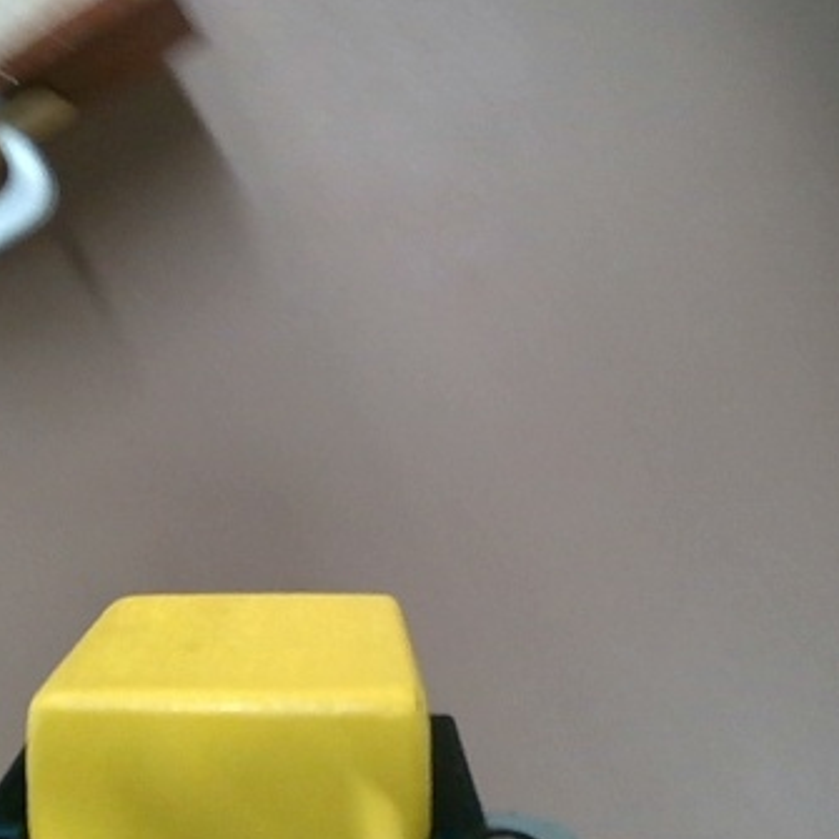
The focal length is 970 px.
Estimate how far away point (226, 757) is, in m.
0.12
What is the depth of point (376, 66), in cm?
50.6
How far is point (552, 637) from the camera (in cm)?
51.8
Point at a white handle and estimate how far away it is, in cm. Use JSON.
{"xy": [26, 199], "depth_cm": 37.1}
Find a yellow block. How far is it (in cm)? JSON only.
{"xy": [231, 742], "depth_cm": 11.8}
